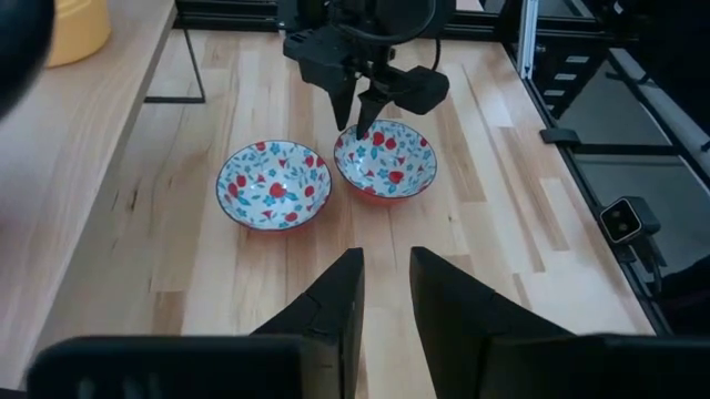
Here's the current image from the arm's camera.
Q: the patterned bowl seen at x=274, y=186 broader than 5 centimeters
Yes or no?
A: Yes.
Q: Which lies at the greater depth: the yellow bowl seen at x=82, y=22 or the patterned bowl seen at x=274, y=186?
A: patterned bowl
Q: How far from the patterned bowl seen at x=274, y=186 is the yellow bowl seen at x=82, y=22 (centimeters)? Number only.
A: 22.9
